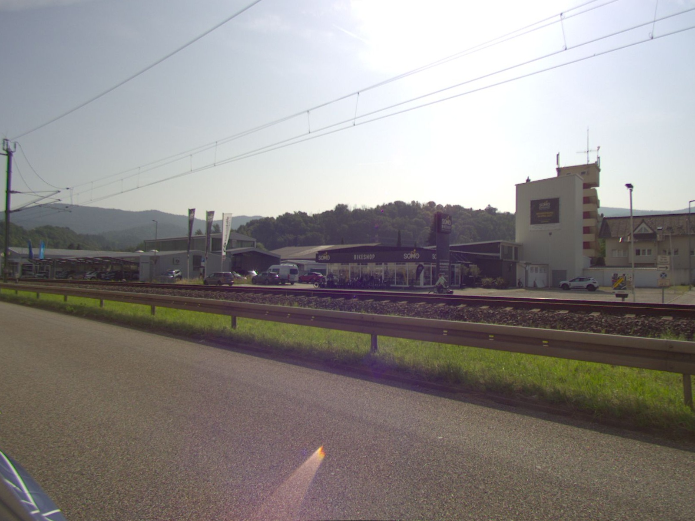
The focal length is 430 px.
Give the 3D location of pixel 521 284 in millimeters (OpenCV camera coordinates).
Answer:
(20976, 2799, 51511)

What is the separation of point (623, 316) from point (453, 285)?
670 inches

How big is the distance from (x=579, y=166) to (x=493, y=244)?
3615 centimetres

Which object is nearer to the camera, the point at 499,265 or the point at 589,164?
the point at 499,265

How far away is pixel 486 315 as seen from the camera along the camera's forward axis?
986 cm

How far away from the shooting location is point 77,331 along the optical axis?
423 inches

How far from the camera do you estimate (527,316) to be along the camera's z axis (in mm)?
9278

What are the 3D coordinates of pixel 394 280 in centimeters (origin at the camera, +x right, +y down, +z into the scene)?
(471, 197, 4300)

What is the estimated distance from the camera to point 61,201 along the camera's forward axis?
3914 cm

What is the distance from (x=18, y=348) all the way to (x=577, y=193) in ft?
202

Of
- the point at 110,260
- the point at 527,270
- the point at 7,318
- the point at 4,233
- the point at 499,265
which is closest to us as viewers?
the point at 7,318

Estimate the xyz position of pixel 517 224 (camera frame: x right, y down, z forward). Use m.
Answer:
(24.16, -4.96, 60.72)

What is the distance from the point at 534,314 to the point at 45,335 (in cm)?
1101

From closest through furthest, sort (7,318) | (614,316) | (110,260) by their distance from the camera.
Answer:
(614,316) → (7,318) → (110,260)

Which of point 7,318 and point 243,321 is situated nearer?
point 243,321

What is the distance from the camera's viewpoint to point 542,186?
58.6 m

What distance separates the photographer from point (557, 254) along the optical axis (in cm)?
5713

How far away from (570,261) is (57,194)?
58307mm

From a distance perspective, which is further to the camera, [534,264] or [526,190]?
[526,190]

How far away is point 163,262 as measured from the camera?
6646 cm

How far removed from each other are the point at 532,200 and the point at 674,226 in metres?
28.6

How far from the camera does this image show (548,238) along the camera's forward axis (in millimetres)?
57961

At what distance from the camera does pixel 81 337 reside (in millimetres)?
9764
